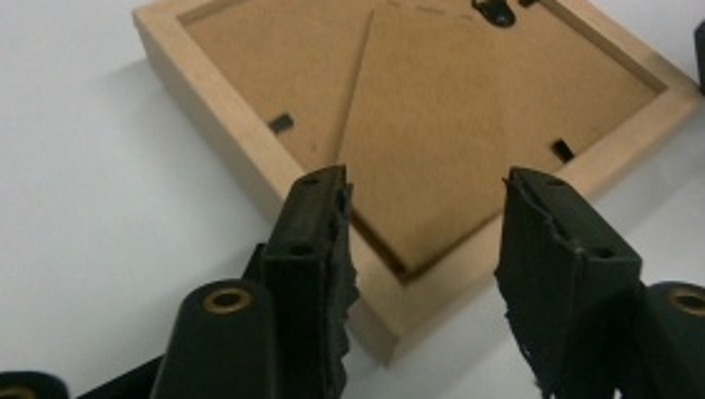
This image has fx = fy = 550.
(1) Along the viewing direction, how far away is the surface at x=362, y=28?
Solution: About 0.164 m from the camera.
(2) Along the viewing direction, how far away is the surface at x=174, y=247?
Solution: About 0.155 m from the camera.
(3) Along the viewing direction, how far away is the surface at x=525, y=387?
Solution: About 0.138 m from the camera.
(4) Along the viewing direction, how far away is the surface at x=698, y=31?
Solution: About 0.142 m from the camera.
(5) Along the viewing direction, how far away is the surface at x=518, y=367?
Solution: About 0.141 m from the camera.
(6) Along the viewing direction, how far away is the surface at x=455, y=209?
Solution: About 0.128 m from the camera.
